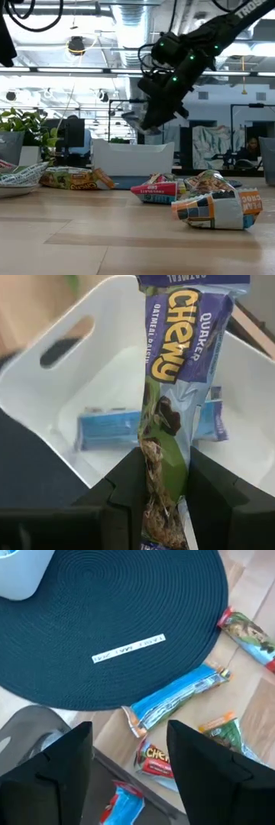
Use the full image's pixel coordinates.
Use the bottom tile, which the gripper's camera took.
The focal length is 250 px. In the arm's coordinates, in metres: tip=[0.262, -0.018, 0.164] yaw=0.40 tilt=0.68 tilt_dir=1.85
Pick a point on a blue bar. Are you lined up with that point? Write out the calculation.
Blue bar: pixel (122, 806)
Going straight down, the gripper lands at: (103, 757)
Offset right in the image: about 0.015 m
Offset up in the image: about -0.047 m
Image right, in the arm's axes = (cos(yaw), sin(yaw)) = (cos(0.40), sin(0.40)) = (0.921, 0.389)
Image up, in the arm's axes = (-sin(yaw), cos(yaw)) = (-0.389, 0.921)
Move = offset right * image right + offset up * image up = 0.015 * (0.921, 0.389) + (-0.047) * (-0.389, 0.921) = (0.032, -0.037) m
New position = tip + move = (0.262, -0.018) + (0.032, -0.037) = (0.294, -0.055) m
Length of the move = sqrt(0.032^2 + (-0.037)^2) = 0.049 m
Lined up (within 0.02 m)? 0.049 >= 0.02, so no
